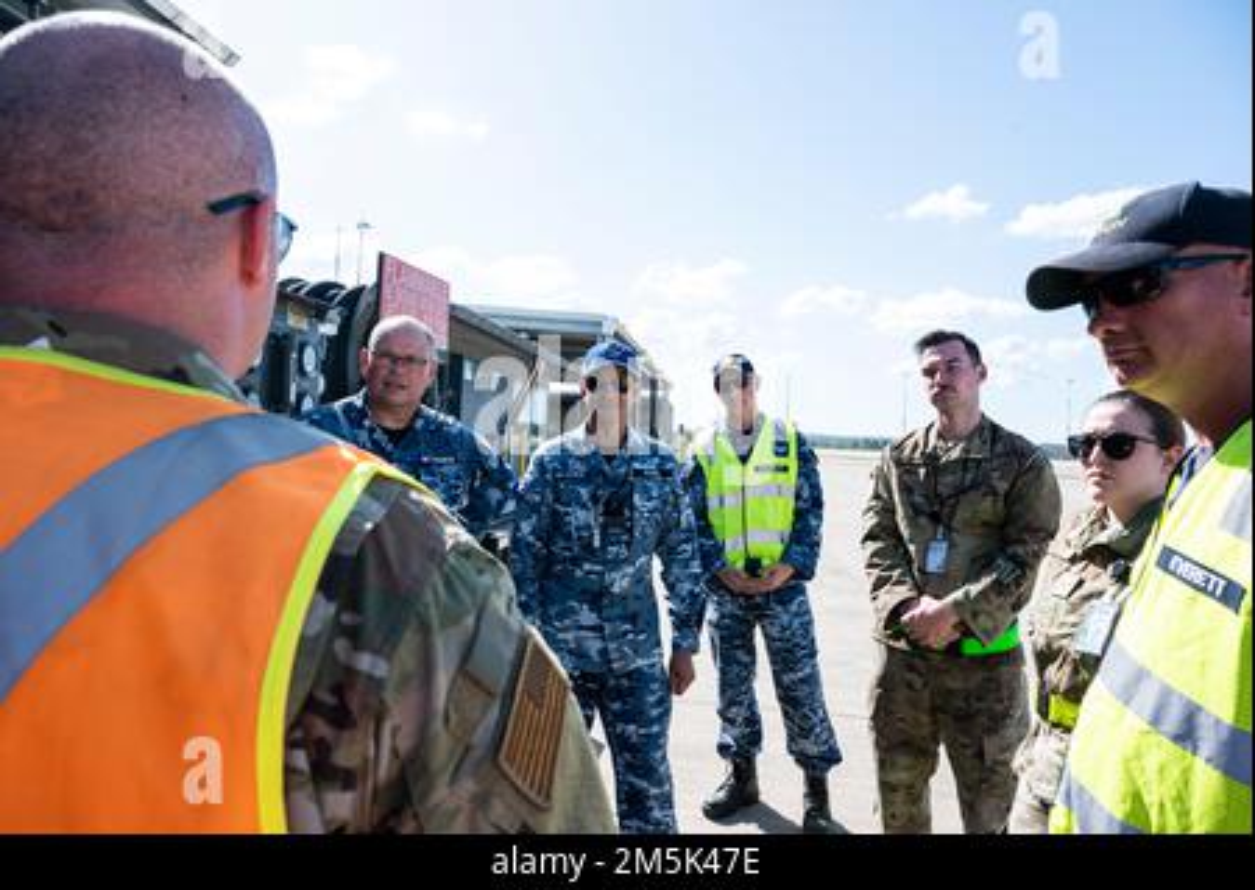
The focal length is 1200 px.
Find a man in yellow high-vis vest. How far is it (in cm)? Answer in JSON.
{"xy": [759, 590], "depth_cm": 414.4}
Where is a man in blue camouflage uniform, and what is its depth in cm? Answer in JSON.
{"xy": [612, 581], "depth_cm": 348.8}
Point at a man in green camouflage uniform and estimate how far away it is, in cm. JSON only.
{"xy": [952, 595], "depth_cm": 330.7}
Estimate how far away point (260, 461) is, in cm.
158.6
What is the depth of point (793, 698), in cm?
411.1
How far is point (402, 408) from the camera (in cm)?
394.8
